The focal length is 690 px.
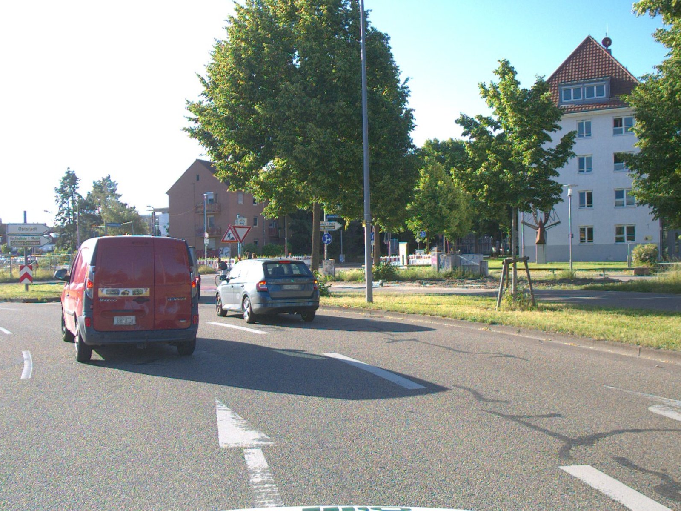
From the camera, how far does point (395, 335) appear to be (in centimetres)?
1257

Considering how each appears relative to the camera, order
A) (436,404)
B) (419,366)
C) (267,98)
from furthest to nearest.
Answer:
(267,98)
(419,366)
(436,404)

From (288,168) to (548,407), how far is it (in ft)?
61.5

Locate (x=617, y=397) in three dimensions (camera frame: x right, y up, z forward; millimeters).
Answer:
(2898, -1423, 7297)

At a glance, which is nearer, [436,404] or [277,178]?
[436,404]

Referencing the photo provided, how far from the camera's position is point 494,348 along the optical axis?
10876 mm

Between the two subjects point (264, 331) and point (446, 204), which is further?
point (446, 204)

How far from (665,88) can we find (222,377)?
56.7 feet

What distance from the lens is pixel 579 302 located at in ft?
56.8

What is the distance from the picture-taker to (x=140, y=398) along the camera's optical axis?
725 centimetres

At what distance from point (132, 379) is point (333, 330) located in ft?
18.5

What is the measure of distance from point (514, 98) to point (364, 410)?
11.1 m

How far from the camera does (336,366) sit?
30.1 feet

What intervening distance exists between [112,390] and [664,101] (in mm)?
18503

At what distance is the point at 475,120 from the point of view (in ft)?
58.3

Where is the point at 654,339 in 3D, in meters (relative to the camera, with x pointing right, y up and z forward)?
(4.81, -1.23, 10.68)

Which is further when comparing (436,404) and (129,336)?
(129,336)

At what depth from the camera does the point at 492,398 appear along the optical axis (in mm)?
7273

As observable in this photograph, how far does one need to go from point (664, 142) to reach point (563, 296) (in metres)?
5.32

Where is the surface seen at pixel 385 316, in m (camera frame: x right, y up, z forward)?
(1.10, -1.41, 16.71)

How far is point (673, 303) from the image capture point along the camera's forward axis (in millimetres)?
17057

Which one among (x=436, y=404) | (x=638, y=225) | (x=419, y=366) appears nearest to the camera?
(x=436, y=404)

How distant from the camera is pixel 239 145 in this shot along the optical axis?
74.5 feet
